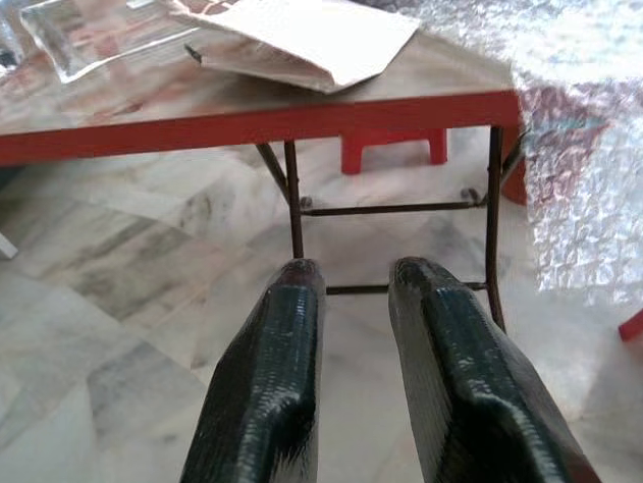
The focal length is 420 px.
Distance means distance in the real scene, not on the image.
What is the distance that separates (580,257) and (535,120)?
0.064 meters

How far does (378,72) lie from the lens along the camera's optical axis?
0.673 feet

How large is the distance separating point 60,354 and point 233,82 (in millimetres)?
990

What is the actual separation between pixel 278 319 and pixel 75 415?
3.304 ft

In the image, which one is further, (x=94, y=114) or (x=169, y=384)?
(x=169, y=384)

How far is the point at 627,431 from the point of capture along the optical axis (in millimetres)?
753

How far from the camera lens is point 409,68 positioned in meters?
0.209

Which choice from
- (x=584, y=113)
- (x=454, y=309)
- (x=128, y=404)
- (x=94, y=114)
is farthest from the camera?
(x=128, y=404)

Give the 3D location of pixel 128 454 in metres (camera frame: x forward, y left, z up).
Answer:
(0.802, 0.375, -0.416)

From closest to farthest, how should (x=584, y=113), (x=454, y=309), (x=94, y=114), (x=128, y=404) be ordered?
(x=454, y=309) → (x=584, y=113) → (x=94, y=114) → (x=128, y=404)

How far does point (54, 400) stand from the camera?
890 millimetres

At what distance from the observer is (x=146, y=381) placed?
893mm

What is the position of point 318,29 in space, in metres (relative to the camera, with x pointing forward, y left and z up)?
(0.201, 0.001, 0.104)

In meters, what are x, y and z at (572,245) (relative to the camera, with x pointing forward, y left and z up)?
(0.179, -0.110, -0.002)

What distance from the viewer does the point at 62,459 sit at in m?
0.812

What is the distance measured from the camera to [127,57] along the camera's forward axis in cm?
26.6

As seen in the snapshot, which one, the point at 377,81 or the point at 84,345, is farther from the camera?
the point at 84,345

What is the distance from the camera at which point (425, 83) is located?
0.202 m

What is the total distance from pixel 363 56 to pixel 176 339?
0.896 m

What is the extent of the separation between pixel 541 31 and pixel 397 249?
874 mm

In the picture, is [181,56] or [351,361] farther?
[351,361]

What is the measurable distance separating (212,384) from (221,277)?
1.034 m

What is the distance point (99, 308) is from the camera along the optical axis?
1.043m
